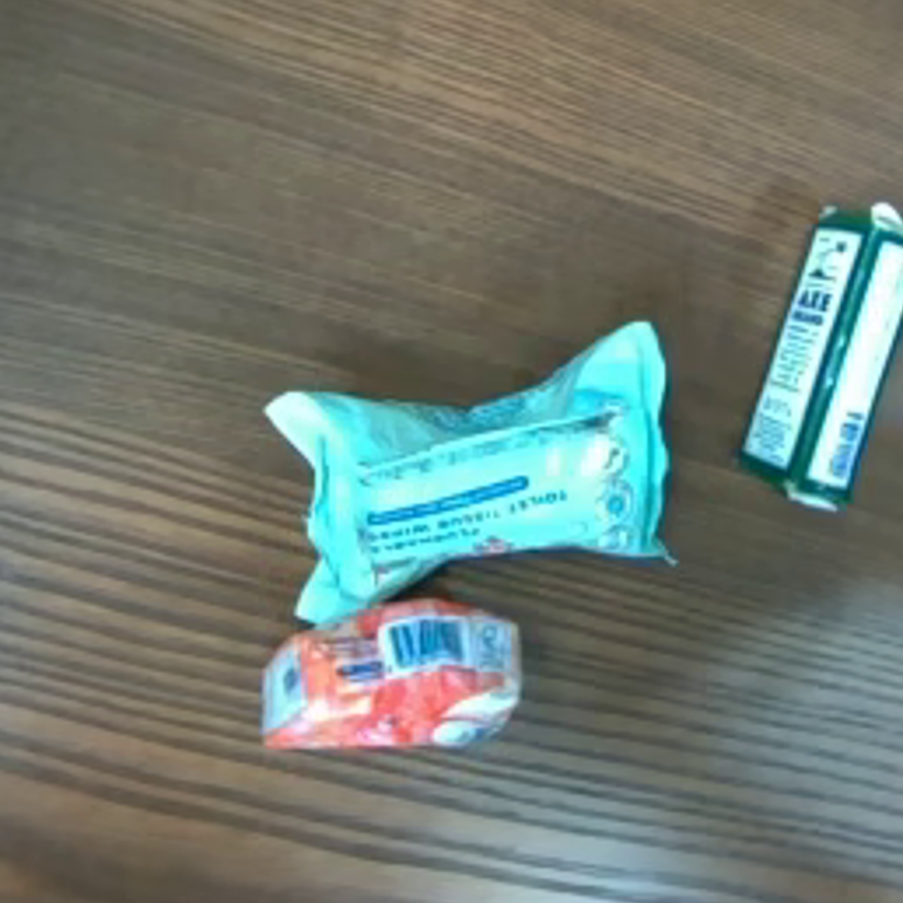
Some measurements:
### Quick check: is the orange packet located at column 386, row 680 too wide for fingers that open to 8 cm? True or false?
false

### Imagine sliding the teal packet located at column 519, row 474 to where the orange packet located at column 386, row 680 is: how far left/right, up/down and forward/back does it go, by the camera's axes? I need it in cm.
3.9 cm left, then 5.9 cm down, then 0.7 cm back

